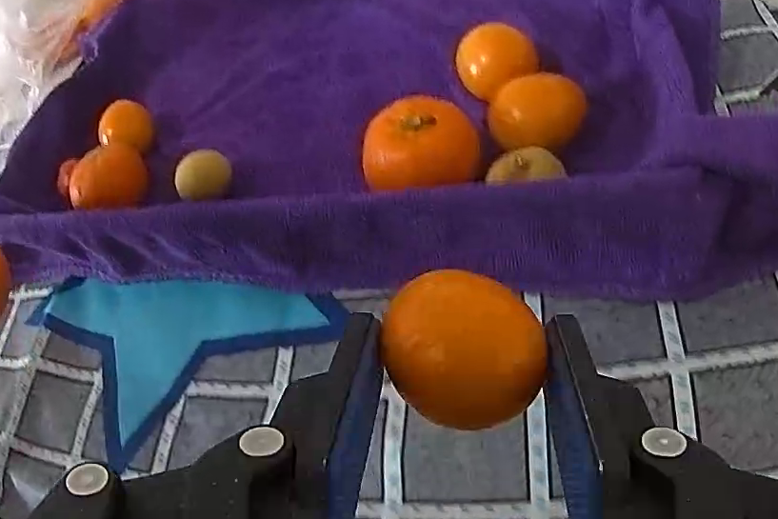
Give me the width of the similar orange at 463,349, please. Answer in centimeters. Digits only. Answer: 3.3
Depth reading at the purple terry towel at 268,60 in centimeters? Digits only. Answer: 30.8
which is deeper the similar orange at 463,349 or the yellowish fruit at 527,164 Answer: yellowish fruit
